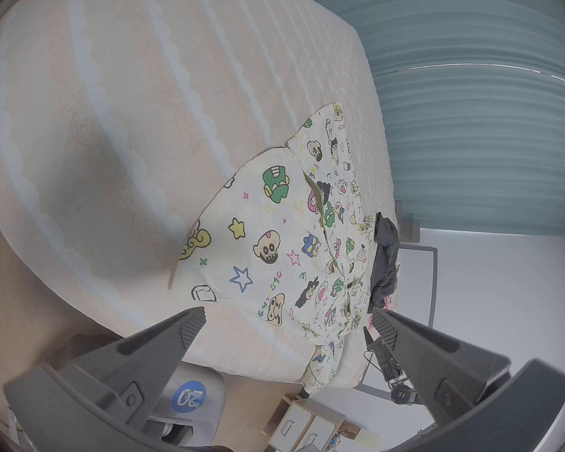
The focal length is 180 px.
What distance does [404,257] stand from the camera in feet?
5.33

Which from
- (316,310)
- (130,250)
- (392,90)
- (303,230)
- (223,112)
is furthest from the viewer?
(392,90)

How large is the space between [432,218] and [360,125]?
6.009 ft

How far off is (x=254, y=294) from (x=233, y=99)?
219 mm

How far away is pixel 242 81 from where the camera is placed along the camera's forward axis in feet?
0.57

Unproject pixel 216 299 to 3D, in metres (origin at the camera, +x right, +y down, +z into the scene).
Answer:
(-0.068, 0.075, 0.169)

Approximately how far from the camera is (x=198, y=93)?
0.14 metres

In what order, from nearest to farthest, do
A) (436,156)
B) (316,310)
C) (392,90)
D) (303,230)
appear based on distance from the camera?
(303,230), (316,310), (392,90), (436,156)

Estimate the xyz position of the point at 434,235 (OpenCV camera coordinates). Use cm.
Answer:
(175.2, 10.9, 164.5)

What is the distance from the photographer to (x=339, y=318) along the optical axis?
0.45m

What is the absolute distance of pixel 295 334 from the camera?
0.29 m

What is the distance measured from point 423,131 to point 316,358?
166.8cm

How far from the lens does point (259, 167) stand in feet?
0.67

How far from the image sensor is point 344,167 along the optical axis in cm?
42.2

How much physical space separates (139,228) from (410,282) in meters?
1.91

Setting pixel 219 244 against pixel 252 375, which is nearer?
pixel 219 244

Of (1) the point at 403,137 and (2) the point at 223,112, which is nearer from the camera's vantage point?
(2) the point at 223,112

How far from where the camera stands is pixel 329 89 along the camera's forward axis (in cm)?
35.4

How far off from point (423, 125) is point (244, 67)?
1.57m

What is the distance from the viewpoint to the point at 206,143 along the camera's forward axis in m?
0.15

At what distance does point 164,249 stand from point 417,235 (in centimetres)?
228.2

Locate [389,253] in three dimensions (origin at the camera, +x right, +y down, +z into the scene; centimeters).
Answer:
(52.1, 13.6, 78.3)

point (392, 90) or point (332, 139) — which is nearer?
point (332, 139)
